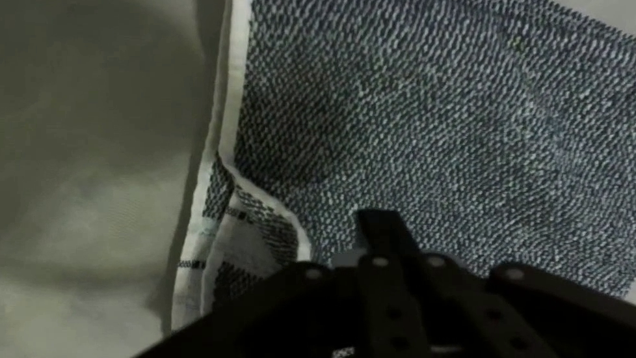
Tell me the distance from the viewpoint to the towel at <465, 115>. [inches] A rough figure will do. Roughly 9 in from the viewpoint.
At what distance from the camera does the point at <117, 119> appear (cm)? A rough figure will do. It's roughly 23 cm from the lens.
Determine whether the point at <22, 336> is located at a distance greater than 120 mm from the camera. yes
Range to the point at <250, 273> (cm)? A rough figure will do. I'd estimate 25 cm.
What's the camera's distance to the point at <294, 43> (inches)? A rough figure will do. It's roughly 9 in from the lens.
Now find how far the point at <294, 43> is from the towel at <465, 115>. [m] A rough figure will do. Around 0.09 m, point to point.
